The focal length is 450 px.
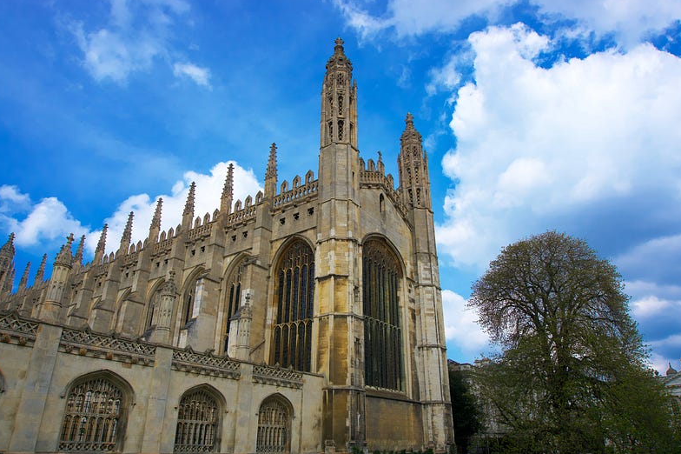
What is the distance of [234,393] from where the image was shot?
16441 millimetres

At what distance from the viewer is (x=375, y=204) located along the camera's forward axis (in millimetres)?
28327

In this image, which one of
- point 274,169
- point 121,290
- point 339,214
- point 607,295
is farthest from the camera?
point 121,290

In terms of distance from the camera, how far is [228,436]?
52.0 ft

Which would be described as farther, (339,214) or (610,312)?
(339,214)

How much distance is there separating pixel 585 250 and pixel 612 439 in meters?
9.30

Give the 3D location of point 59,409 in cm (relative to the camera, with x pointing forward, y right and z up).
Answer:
(1178, -732, -474)

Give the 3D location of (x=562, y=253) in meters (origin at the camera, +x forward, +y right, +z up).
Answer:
(21.45, 10.45, -1.25)

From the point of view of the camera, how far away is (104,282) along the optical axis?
38.0 meters

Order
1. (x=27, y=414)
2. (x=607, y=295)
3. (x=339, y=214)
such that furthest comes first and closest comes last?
(x=339, y=214)
(x=607, y=295)
(x=27, y=414)

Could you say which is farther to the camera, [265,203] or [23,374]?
[265,203]

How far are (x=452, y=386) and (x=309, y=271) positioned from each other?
16.7m

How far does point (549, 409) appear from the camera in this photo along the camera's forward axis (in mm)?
17056

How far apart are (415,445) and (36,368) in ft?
65.7

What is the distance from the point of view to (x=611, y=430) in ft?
47.3

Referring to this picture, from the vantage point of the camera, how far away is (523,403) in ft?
57.1

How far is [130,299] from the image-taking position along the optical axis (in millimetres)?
32438

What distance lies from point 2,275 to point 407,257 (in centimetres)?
6000

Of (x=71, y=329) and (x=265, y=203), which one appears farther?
(x=265, y=203)

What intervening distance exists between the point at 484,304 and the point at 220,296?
15.6m

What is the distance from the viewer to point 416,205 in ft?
110

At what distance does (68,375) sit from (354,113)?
21.0m

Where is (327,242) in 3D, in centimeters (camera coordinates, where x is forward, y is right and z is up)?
(2376, -71, -79)
